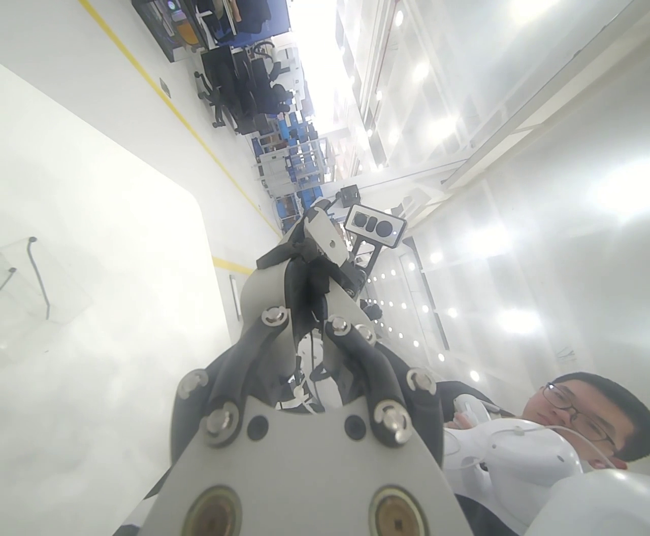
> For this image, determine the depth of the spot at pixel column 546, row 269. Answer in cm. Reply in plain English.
The camera is separated from the spot at pixel column 546, row 269 by 568.2 centimeters.
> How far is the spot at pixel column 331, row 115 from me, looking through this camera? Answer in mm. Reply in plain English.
From the viewpoint of this photo, the spot at pixel column 331, row 115 is 7962 millimeters away.
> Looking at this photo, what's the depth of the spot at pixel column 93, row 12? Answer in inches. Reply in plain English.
The spot at pixel column 93, row 12 sits 55.8 inches from the camera.
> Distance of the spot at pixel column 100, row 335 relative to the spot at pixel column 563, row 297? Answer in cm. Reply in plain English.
The direct distance between the spot at pixel column 563, row 297 and the spot at pixel column 100, row 335 works out to 821.4 centimeters.
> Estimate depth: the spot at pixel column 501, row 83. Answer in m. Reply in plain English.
Relative to the camera, the spot at pixel column 501, row 83 sits at a depth of 5.287 meters.
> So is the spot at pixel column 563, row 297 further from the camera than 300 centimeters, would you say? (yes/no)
Yes
